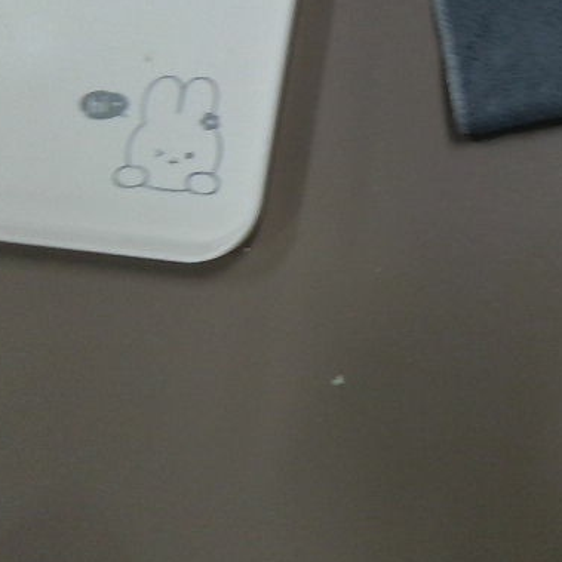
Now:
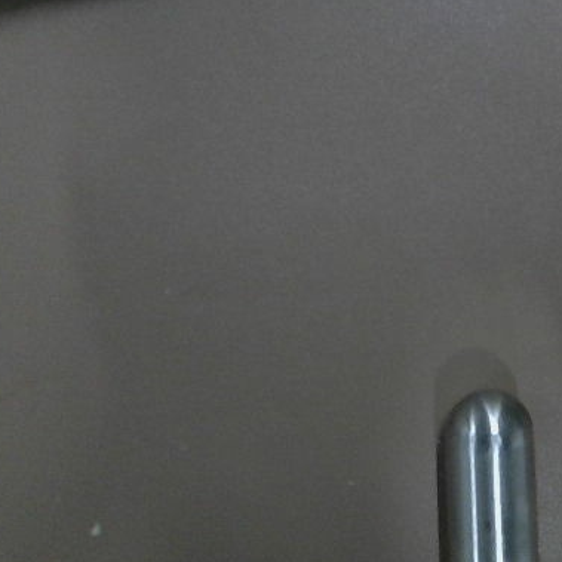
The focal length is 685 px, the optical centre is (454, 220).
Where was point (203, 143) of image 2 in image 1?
out of view
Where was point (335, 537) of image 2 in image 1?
out of view
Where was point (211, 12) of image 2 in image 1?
out of view
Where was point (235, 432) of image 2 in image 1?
out of view
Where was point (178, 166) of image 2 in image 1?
out of view
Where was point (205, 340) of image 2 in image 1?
out of view
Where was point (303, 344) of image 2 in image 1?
out of view
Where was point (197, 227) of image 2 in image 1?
out of view
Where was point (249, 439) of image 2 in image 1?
out of view
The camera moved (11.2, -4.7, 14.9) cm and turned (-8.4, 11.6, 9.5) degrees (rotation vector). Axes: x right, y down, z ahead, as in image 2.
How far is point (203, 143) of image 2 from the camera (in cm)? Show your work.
Match in image 1: out of view, so can't triangulate
Estimated depth ≈ 19.5 cm
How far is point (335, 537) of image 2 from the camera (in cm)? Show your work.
Match in image 1: out of view, so can't triangulate
Estimated depth ≈ 20.0 cm
